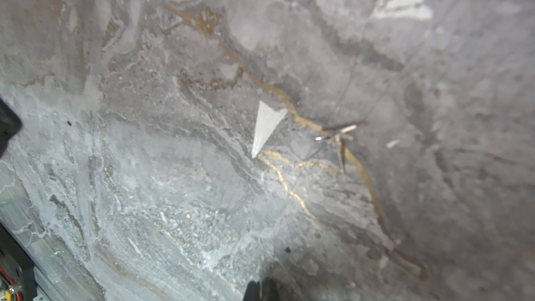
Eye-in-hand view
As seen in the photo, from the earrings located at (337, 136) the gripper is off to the left.
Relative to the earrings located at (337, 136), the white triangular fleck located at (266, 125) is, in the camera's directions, 0.8 inches to the left, 0.2 inches up and 0.4 inches forward.
